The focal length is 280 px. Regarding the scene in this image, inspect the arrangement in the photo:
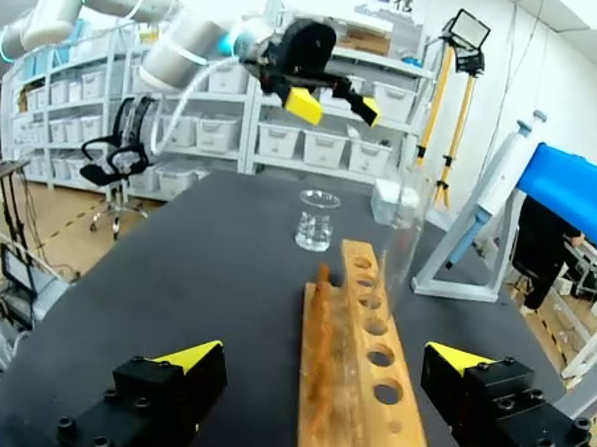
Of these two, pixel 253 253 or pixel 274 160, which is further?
pixel 274 160

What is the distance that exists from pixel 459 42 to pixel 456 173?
1.262 m

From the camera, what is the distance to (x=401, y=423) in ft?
0.401

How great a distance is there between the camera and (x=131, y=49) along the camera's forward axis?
5.540 ft

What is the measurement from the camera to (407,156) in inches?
85.07

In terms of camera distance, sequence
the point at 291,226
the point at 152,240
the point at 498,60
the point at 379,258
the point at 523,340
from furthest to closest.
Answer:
the point at 498,60 > the point at 291,226 > the point at 379,258 > the point at 152,240 > the point at 523,340

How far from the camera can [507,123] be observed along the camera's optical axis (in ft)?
6.403

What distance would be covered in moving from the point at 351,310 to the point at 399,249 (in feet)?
0.245

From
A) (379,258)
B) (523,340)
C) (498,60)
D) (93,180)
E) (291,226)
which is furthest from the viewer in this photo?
(498,60)

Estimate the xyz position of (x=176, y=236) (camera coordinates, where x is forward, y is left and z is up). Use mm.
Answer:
(439, 205, -18)

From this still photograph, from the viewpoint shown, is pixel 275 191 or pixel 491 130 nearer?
pixel 275 191

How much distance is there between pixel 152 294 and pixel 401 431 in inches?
12.19

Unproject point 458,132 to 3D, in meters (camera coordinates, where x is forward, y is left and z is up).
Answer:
(1.708, -1.132, 0.685)

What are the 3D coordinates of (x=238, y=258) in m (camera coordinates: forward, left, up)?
(0.407, 0.089, -0.051)

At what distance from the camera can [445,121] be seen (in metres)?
2.039

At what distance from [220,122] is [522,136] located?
185.5 centimetres

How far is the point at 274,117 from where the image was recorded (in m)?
2.156

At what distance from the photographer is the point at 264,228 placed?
1.663ft

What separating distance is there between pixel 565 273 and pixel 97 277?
10.569 ft

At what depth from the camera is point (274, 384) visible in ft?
0.747

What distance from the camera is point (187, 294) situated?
0.322m

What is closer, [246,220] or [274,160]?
[246,220]

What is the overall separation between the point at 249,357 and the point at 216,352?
0.574 feet
